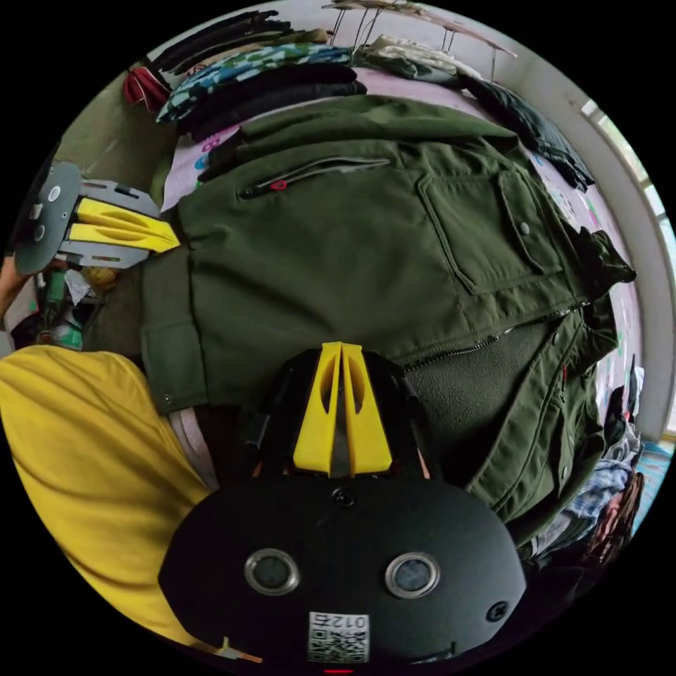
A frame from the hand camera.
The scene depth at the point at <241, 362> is 0.144 m.
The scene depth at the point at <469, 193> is 0.152 m.
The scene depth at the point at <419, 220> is 0.147 m.
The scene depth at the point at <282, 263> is 0.148 m.
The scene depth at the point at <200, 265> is 0.144 m.
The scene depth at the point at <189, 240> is 0.142 m.
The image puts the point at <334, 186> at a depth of 0.146 m.
